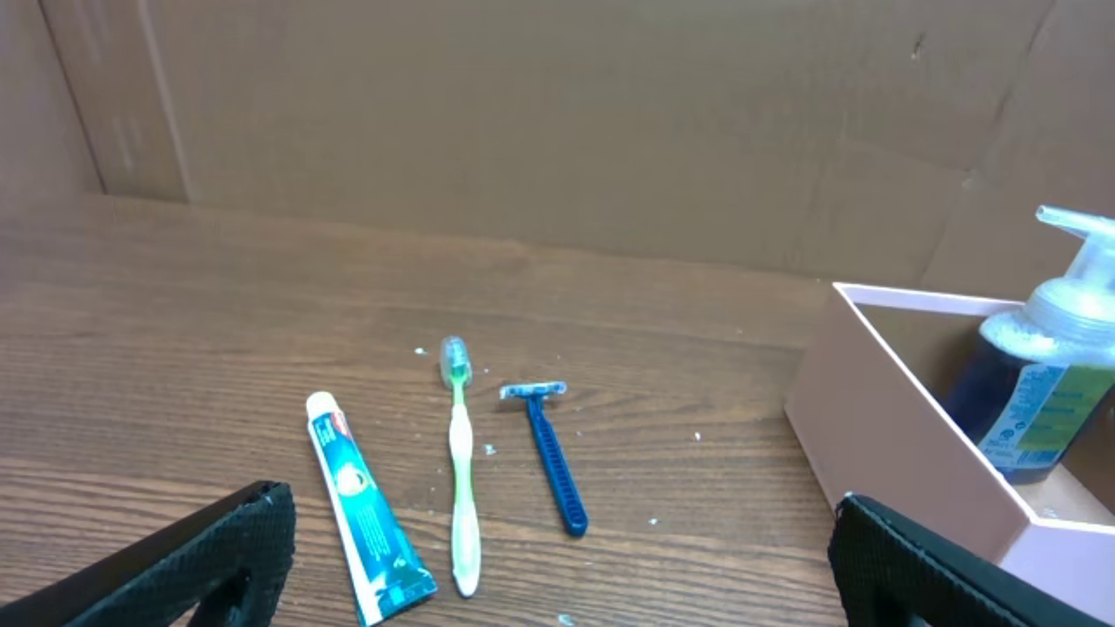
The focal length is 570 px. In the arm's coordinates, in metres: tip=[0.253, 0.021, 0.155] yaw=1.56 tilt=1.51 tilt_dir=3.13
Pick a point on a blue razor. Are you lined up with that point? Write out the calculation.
Blue razor: at (532, 392)
Where the gripper would land, going straight down: below the image
Gap right in the image ≈ -0.001 m
Gap up in the image ≈ 0.232 m
Image right, in the arm's axes = (cos(yaw), sin(yaw)) = (cos(1.56), sin(1.56)) = (0.011, 1.000)
Image up, in the arm's axes = (-sin(yaw), cos(yaw)) = (-1.000, 0.011)
Move = gap right × image right + gap up × image up = -0.001 × (0.011, 1.000) + 0.232 × (-1.000, 0.011) = (-0.232, 0.002) m
New position = tip + move = (0.253, 0.021) + (-0.232, 0.002) = (0.021, 0.023) m
Length of the move = √((-0.232)² + 0.002²) = 0.232 m
Lined up (within 0.02 m)? 0.232 ≥ 0.02, so no
